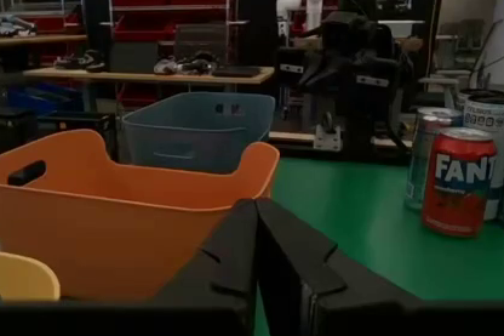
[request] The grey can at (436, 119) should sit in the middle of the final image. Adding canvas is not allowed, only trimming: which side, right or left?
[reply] left
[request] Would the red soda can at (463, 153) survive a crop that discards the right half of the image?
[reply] no
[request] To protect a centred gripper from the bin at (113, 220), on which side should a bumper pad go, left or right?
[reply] left
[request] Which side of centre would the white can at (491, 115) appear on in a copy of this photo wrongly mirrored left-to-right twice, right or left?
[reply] right
